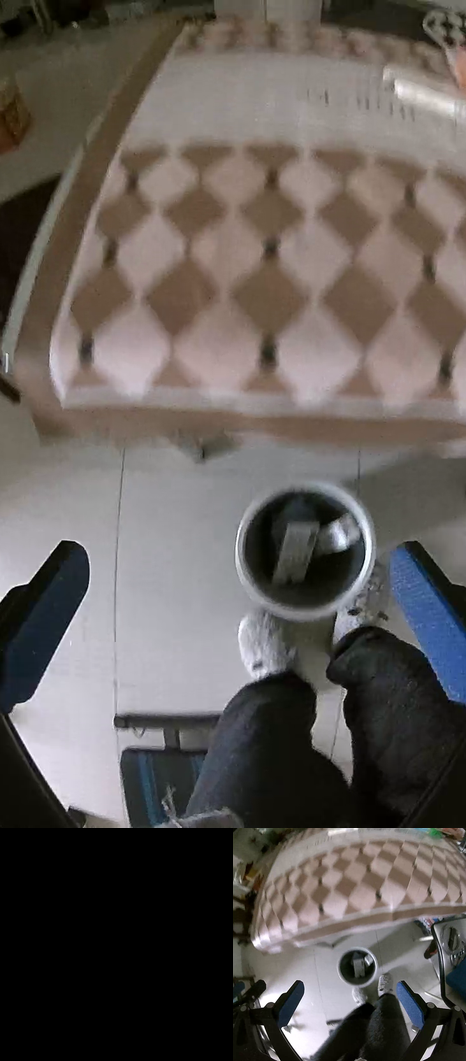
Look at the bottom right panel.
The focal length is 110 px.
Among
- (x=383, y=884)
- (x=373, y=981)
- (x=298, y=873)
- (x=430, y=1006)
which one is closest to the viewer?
(x=430, y=1006)

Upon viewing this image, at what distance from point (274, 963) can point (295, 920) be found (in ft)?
4.28

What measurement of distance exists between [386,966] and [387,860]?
0.82 m

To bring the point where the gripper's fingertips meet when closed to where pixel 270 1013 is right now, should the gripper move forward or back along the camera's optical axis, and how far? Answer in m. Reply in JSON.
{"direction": "back", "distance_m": 0.076}

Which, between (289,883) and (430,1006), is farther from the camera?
(289,883)

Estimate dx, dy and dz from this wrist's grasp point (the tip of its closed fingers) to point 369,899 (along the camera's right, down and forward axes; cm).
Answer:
(3.7, -13.5, 8.6)

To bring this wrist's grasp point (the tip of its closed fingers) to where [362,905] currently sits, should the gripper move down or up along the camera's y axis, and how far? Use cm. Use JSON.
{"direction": "up", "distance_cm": 12.2}

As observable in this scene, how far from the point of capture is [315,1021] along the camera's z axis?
98.1cm

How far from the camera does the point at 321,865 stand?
25.7cm

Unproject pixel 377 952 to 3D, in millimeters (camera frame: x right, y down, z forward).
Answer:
(242, 72, 927)

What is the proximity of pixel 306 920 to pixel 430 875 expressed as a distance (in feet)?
1.07

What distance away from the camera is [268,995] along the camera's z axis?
119.8cm

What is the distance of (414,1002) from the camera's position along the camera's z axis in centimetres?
6.8

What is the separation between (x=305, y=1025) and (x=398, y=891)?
1.49 meters

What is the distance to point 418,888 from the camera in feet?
0.62

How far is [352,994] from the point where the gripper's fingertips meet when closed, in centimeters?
86.4

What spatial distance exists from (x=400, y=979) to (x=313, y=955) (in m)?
0.85

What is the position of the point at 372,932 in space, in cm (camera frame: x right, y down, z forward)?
(20.2, -10.3, 95.8)

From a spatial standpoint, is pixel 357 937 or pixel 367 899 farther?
pixel 357 937

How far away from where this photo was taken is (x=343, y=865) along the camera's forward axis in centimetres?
23.9

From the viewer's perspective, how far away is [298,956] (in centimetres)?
111.4

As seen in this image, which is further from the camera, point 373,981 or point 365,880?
point 373,981

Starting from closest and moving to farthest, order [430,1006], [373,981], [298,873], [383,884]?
[430,1006] → [383,884] → [298,873] → [373,981]

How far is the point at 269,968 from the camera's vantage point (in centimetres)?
122.8

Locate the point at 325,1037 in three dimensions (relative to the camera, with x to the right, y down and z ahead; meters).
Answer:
(-0.285, 1.077, 0.928)

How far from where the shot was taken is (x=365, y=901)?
0.708 ft

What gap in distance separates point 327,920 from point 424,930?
2.908ft
